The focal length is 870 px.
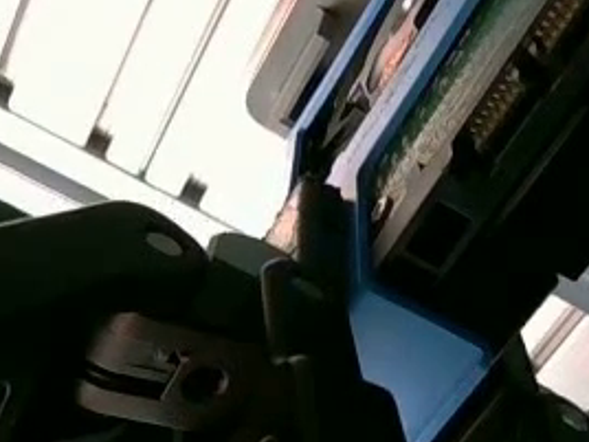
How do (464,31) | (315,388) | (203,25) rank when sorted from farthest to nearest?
(203,25)
(464,31)
(315,388)

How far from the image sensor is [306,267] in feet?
0.397

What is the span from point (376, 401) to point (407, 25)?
0.401 ft

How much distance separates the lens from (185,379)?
0.108 meters

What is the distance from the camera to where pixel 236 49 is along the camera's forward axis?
0.323m

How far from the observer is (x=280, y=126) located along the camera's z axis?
32.3 cm

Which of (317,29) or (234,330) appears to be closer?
(234,330)

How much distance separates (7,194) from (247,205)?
0.095 metres

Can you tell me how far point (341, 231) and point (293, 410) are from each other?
5.7 centimetres

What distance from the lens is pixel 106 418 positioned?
0.349 feet

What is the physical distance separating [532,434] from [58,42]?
259 mm

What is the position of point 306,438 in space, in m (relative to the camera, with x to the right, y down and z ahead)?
(0.001, 0.021, 0.083)

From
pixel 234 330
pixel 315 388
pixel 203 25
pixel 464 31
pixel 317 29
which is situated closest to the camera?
pixel 315 388

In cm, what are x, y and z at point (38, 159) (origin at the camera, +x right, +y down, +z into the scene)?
(-9.9, -2.3, 34.6)

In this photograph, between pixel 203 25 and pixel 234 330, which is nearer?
pixel 234 330

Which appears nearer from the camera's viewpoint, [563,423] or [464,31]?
[563,423]

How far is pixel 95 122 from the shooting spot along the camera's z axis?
340 mm

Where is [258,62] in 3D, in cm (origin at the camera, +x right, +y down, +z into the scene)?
(-1.3, -5.6, 32.3)

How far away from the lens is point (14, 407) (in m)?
0.096

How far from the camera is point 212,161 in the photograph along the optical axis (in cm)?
34.0

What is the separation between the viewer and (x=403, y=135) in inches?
5.99
